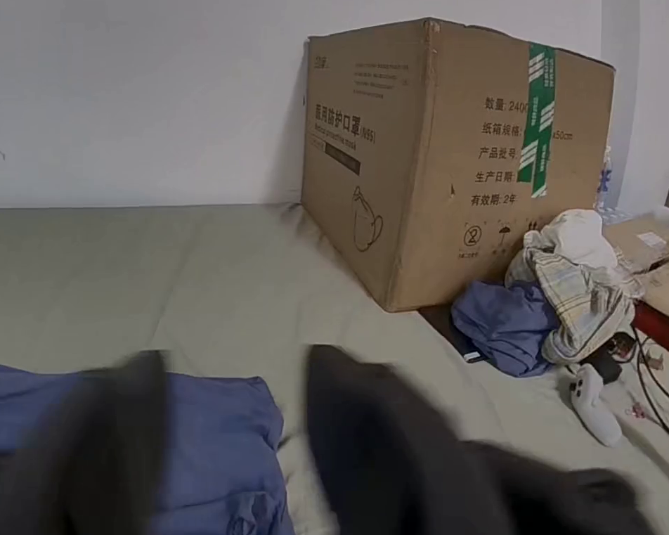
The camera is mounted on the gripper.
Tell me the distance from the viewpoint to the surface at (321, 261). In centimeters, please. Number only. 88.0
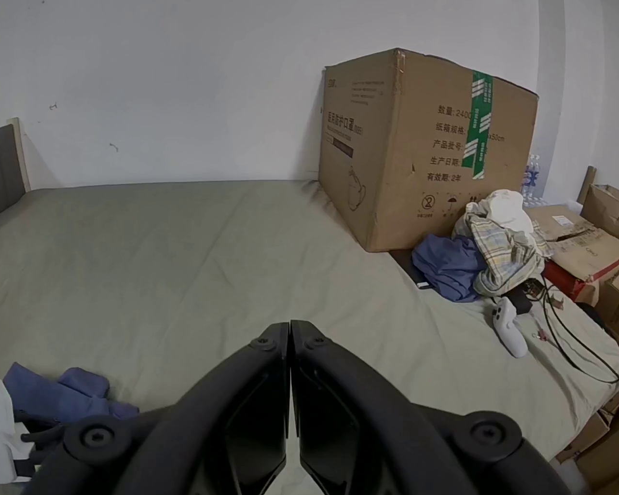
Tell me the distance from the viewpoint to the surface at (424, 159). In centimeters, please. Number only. 59.4
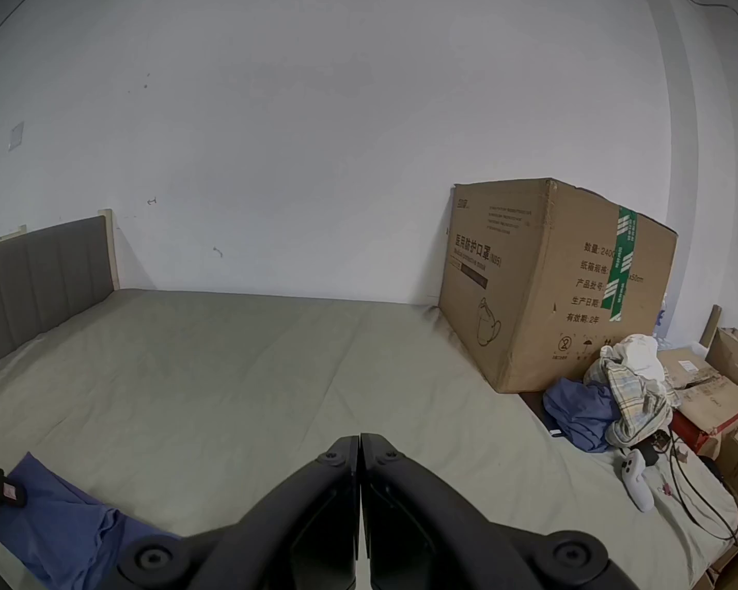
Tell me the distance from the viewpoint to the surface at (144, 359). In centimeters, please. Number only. 59.7
